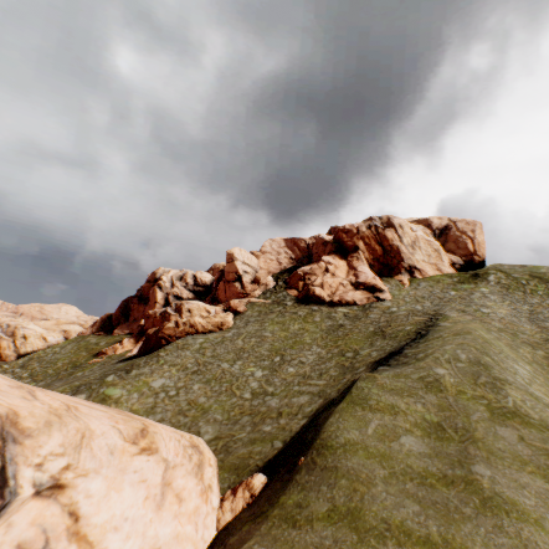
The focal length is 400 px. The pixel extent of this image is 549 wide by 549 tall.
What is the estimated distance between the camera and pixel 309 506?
12975 millimetres

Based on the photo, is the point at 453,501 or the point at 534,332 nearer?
the point at 453,501

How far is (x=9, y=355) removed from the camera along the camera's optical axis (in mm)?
63740

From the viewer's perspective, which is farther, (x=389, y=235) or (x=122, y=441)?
(x=389, y=235)

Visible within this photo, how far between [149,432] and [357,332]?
31.1 m

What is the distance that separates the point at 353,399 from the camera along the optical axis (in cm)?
1902

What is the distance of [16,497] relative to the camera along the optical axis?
29.8ft

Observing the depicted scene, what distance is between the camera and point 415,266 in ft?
195

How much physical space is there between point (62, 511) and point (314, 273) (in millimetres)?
49457

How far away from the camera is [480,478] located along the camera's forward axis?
43.5ft

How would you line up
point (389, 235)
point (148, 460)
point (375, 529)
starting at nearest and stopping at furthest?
point (375, 529), point (148, 460), point (389, 235)

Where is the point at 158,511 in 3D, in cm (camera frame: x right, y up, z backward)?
(-372, -770, -1275)

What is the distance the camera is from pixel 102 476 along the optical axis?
11590mm

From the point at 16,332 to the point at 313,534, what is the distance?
68652 mm

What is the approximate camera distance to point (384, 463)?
1446cm

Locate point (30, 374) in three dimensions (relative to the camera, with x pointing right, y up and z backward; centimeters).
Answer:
(-3171, -1331, -5363)

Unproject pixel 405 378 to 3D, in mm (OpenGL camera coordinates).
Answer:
(7181, -5714, -20955)

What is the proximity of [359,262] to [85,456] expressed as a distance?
50495mm

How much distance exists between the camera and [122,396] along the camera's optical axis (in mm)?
33463

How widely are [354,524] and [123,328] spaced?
6086 cm

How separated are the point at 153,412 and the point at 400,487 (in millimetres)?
23124

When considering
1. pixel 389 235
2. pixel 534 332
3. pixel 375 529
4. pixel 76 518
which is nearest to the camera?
pixel 76 518

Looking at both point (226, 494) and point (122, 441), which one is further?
point (226, 494)
